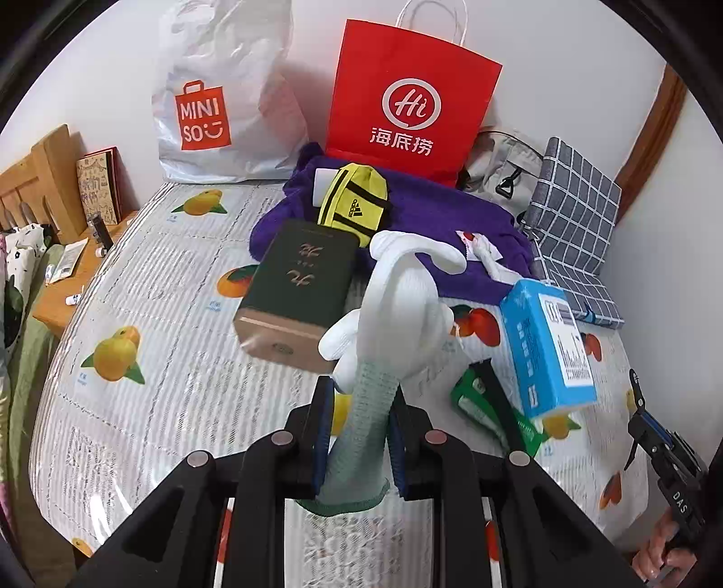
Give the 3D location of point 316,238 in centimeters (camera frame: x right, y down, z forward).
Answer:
(-3.7, -6.9, 24.4)

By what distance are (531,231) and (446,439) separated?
440 millimetres

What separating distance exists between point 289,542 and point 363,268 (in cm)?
26.8

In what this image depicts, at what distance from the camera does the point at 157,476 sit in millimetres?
155

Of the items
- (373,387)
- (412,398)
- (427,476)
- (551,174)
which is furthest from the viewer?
(551,174)

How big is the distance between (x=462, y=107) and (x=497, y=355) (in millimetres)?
352

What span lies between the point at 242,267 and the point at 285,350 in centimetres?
13.1

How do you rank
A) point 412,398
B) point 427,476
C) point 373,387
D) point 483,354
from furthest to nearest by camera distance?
point 483,354
point 412,398
point 373,387
point 427,476

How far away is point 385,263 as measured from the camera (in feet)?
0.317

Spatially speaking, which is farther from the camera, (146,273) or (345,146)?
(345,146)

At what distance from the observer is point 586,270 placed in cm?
43.5

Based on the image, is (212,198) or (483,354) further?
(212,198)

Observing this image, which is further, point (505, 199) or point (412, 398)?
point (505, 199)

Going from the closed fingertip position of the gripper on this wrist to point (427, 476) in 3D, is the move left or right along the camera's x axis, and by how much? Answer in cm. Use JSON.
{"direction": "right", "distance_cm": 2.0}

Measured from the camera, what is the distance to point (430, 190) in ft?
1.357

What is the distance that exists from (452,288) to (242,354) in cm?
23.6

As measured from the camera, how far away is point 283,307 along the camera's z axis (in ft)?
0.650

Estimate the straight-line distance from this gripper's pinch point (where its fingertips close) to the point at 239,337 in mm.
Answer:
124

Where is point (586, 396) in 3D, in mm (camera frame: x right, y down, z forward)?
(246, 88, 213)

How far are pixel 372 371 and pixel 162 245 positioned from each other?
339 mm

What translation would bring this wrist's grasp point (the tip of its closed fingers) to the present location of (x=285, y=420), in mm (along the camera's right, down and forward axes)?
(-58, 52, 81)

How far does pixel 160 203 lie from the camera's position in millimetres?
326

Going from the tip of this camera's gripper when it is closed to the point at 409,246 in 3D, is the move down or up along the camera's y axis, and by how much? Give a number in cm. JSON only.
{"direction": "up", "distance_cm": 6.2}

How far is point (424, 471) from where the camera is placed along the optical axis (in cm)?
6.8

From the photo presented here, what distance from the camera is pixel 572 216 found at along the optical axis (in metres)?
0.363

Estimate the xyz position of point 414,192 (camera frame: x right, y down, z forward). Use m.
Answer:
(0.093, -0.198, 0.416)

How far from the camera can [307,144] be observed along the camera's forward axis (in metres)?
0.378
